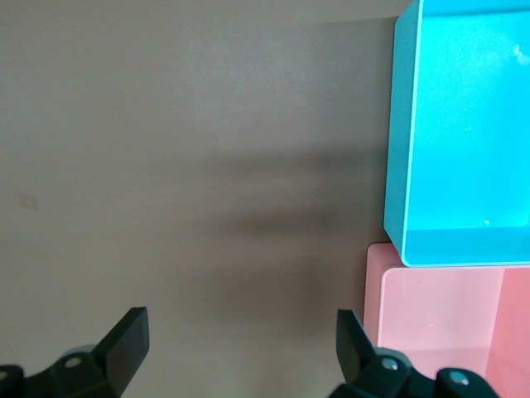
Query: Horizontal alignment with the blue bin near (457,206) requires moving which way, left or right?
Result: right
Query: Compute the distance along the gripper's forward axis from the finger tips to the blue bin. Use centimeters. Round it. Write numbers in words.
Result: thirty-two centimetres
